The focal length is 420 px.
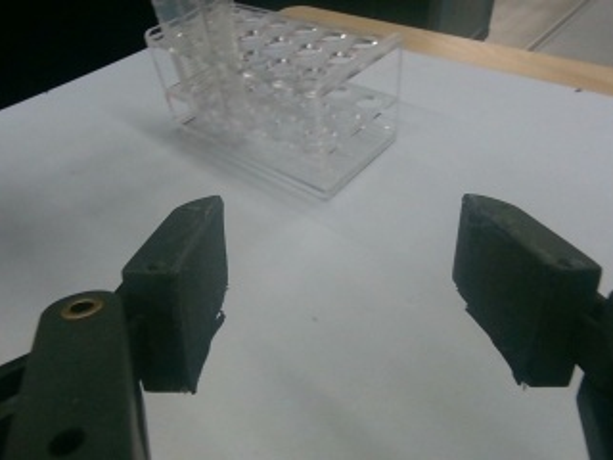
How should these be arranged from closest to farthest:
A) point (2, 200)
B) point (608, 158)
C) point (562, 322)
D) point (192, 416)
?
point (562, 322) → point (192, 416) → point (608, 158) → point (2, 200)

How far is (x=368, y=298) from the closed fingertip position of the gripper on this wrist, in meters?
0.097

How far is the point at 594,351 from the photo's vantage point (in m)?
0.069

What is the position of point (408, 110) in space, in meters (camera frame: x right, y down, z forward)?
(0.080, -0.093, 0.322)

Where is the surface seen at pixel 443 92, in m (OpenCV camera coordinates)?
(0.111, -0.111, 0.336)

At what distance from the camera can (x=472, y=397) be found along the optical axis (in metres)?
0.165

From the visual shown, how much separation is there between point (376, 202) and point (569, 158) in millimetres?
131

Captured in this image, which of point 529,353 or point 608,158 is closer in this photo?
point 529,353

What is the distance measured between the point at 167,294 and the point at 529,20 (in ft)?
8.574

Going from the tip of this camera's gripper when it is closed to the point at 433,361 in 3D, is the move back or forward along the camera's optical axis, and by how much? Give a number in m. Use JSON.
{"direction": "forward", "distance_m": 0.065}

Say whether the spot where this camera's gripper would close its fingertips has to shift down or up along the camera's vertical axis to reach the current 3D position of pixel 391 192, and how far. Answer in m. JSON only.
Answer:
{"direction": "up", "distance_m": 0.029}

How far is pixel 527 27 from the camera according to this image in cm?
206.5

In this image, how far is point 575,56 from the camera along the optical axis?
1.804 metres

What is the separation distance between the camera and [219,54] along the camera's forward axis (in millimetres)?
254

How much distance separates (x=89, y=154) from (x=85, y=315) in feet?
0.945

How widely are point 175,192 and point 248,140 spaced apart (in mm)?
59

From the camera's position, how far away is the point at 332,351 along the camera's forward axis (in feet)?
0.605

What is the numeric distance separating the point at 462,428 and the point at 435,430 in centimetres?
1.0

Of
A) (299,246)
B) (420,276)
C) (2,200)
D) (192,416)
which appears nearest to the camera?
(192,416)

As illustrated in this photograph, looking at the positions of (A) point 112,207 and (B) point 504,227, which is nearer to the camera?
(B) point 504,227

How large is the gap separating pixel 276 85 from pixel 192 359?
7.13 inches

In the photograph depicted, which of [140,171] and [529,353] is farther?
[140,171]

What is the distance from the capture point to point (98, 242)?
0.247m

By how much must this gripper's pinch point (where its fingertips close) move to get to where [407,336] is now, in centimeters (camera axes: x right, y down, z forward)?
(3.5, 4.1, 7.4)

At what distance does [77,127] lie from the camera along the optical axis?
346mm

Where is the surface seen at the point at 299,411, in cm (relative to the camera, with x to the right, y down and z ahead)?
(-0.3, 7.3, 16.7)

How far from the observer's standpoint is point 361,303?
0.201 m
